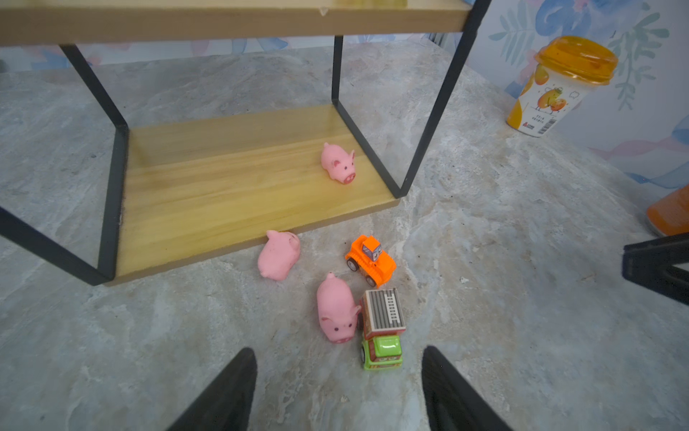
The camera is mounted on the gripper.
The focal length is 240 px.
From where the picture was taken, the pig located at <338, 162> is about 26.7 cm away.
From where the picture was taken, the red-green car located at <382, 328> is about 17.4 cm away.
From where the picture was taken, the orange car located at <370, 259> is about 22.1 cm away.
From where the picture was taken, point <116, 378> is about 17.1 cm away.
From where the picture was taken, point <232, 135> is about 31.1 cm away.
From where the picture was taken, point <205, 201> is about 24.9 cm away.
